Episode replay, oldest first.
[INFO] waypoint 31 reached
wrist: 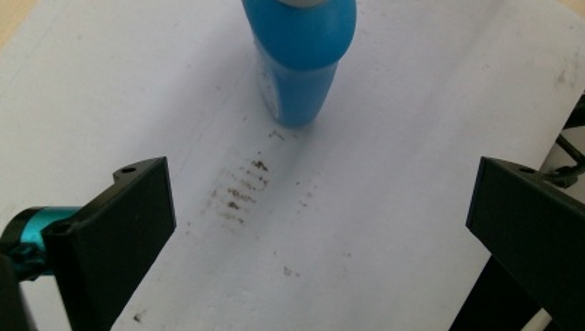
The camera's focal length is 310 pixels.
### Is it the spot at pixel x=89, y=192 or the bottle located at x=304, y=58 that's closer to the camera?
the bottle located at x=304, y=58

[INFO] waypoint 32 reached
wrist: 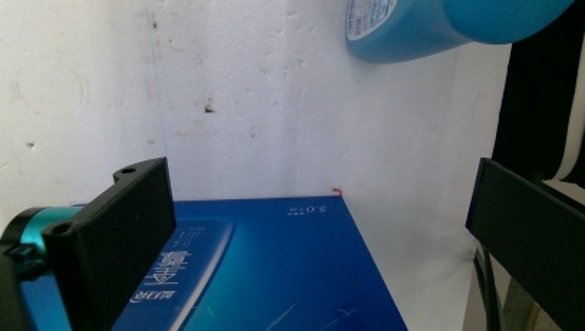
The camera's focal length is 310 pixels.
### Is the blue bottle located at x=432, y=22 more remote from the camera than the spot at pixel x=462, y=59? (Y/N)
N

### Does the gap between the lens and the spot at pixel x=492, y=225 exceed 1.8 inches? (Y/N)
Y

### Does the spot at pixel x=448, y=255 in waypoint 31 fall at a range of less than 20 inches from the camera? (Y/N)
Y

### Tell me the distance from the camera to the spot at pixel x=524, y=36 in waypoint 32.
roughly 4.2 inches

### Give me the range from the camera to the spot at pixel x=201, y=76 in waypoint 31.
roughly 11.8 inches

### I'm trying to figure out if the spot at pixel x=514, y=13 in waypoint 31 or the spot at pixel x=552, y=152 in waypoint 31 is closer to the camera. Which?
the spot at pixel x=514, y=13 in waypoint 31

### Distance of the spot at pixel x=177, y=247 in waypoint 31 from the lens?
roughly 11.4 inches

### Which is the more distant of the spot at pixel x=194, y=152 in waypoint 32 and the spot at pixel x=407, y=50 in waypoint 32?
the spot at pixel x=194, y=152 in waypoint 32

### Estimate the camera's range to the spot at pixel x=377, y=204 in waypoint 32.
roughly 11.6 inches

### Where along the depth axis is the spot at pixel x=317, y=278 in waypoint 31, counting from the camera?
roughly 11.6 inches

